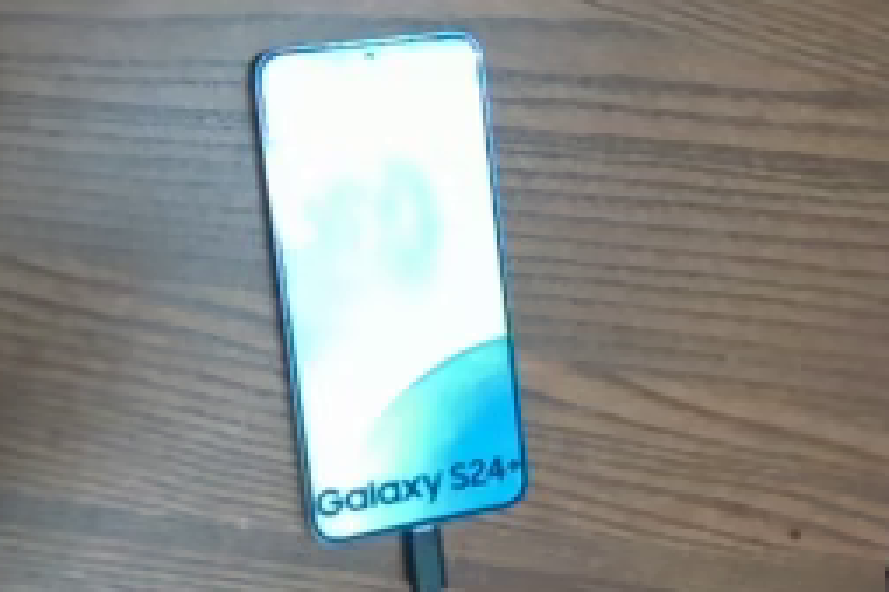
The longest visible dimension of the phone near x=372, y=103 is 6 inches.
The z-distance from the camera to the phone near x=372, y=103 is 14 inches.
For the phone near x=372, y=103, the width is 3 inches.
